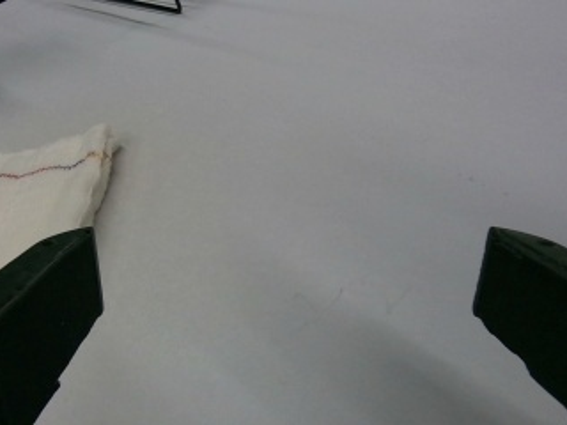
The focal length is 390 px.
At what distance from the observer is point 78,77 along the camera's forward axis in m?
0.311

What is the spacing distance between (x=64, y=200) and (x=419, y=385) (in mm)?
177

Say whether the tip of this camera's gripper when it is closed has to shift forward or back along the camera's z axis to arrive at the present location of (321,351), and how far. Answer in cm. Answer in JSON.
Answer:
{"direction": "forward", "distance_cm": 2.5}

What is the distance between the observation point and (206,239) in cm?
17.8

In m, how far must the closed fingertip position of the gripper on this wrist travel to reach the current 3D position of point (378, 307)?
0.056

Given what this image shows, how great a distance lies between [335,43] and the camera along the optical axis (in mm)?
272

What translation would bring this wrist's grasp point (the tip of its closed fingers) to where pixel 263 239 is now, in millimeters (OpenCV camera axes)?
(-9, 6, 60)

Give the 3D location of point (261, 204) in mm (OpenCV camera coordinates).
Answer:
(-11, -4, 187)

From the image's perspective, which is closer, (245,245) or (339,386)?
(339,386)

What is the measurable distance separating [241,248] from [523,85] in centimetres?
17.1

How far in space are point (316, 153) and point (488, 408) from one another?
13.0 centimetres

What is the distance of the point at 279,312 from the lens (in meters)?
0.149

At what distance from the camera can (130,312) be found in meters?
0.159

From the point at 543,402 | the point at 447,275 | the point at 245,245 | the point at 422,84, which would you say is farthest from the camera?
the point at 422,84

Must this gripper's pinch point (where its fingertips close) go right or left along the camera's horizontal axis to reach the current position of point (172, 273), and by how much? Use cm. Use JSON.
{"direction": "left", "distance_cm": 4.9}

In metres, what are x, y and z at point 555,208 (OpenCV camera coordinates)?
(0.108, -0.002, 0.162)

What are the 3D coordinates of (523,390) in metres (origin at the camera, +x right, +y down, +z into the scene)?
(0.072, 0.054, 0.122)

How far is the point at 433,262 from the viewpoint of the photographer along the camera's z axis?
15.4 centimetres

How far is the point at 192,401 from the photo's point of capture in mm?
133

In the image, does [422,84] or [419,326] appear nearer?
[419,326]

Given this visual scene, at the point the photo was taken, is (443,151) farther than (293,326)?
Yes

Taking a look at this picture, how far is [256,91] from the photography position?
0.822 feet

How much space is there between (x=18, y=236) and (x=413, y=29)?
270 millimetres

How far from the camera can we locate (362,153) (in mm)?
198

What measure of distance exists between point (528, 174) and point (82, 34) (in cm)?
39.8

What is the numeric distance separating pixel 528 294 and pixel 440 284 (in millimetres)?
71

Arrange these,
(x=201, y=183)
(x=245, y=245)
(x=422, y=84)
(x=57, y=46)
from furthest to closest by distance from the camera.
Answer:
(x=57, y=46), (x=422, y=84), (x=201, y=183), (x=245, y=245)
